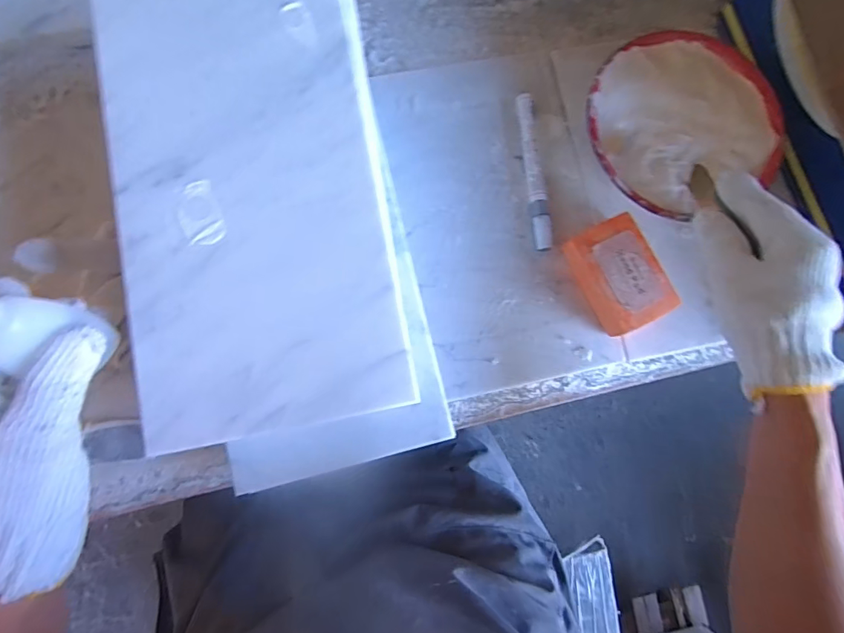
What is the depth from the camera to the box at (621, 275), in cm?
39.5
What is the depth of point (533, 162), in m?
0.406
